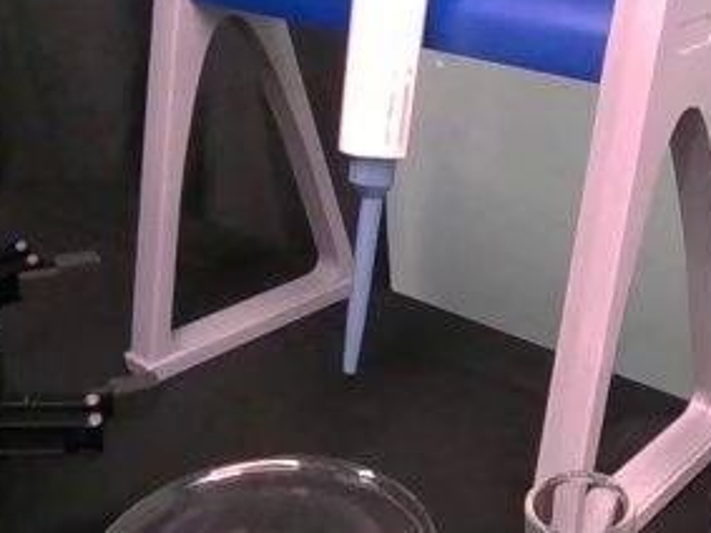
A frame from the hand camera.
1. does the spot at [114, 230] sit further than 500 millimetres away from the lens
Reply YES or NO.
YES
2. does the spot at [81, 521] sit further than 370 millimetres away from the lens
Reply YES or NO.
YES
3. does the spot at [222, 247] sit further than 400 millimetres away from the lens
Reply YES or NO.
YES
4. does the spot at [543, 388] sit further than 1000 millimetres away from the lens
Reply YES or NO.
NO
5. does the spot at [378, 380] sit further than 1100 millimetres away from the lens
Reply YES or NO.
NO
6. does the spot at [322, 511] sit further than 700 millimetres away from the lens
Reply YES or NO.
NO
